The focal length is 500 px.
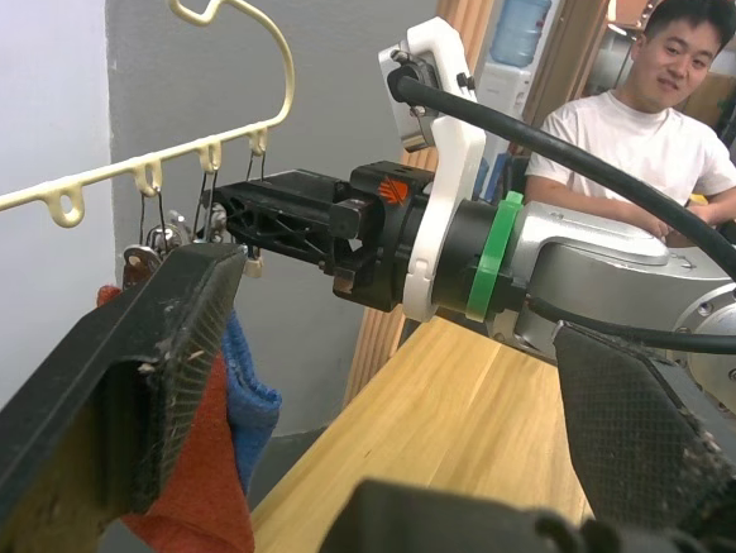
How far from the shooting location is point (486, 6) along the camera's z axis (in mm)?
490

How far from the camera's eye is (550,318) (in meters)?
0.182

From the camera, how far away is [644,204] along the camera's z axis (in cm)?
14.1

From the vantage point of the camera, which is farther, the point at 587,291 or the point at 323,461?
the point at 323,461

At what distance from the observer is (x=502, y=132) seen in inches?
5.50

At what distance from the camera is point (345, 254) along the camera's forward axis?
0.190 m

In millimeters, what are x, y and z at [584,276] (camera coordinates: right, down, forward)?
(78, 0, 179)

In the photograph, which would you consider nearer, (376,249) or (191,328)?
(191,328)

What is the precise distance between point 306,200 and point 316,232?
0.014 m

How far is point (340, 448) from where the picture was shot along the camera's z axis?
43.9cm

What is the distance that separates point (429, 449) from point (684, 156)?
973mm

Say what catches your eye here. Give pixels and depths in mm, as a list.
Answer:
- white t-shirt (639, 139): 1060 mm

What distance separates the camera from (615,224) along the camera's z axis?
19.6 cm

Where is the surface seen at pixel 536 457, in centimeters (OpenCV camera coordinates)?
(14.2, 15.2, 41.8)

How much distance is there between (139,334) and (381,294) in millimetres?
141

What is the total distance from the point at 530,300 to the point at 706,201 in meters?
1.177

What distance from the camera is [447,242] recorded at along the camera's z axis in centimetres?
18.7

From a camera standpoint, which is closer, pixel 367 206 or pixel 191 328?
pixel 191 328
